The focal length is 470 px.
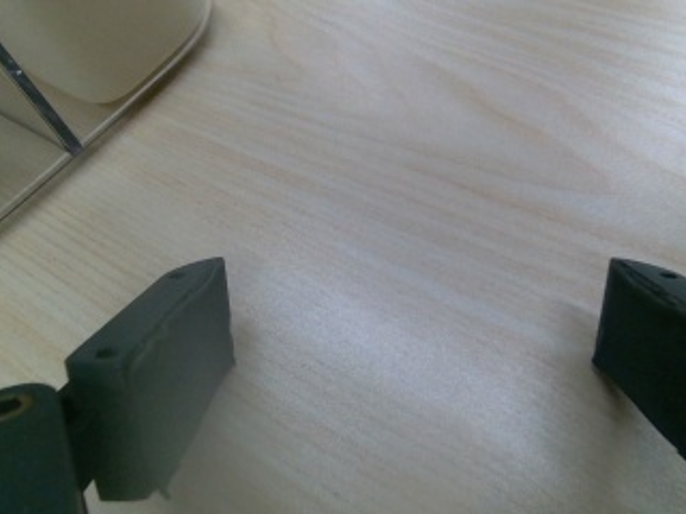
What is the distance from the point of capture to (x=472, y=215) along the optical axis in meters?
0.147

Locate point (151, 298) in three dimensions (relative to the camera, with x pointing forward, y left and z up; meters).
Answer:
(0.084, 0.034, -0.007)

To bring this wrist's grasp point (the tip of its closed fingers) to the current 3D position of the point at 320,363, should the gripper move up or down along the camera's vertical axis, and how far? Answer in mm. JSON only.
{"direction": "down", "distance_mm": 23}

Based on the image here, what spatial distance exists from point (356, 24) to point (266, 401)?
15.9 cm

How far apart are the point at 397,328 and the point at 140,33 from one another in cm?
15.8

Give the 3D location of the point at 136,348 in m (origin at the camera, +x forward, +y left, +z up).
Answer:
(0.071, 0.030, -0.013)

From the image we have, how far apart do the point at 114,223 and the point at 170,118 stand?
48mm

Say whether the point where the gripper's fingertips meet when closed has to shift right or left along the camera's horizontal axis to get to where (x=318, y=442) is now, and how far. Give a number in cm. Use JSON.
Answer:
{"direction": "left", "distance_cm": 2.3}

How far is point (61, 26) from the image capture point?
17.2 centimetres

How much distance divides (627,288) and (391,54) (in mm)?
140

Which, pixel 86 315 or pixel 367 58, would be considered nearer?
pixel 86 315

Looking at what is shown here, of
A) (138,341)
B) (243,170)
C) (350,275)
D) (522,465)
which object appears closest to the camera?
(138,341)

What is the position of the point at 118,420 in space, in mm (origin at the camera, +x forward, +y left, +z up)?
(69, 32, -24)

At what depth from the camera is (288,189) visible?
0.162 metres

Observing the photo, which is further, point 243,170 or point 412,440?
point 243,170

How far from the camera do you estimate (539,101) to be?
165mm

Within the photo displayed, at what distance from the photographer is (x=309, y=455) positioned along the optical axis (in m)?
0.120

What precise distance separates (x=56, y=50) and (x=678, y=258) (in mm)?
222

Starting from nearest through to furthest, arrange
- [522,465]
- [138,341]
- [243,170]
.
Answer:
[138,341] → [522,465] → [243,170]

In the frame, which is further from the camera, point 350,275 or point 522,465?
point 350,275

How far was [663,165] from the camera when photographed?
0.478ft

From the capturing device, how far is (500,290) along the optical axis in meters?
0.134

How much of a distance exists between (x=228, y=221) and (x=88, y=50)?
0.090m

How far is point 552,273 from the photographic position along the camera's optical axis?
0.134m

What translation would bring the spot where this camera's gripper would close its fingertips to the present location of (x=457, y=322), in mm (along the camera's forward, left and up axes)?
(20, -16, -12)

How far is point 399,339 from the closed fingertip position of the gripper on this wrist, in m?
0.026

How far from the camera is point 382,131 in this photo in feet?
0.552
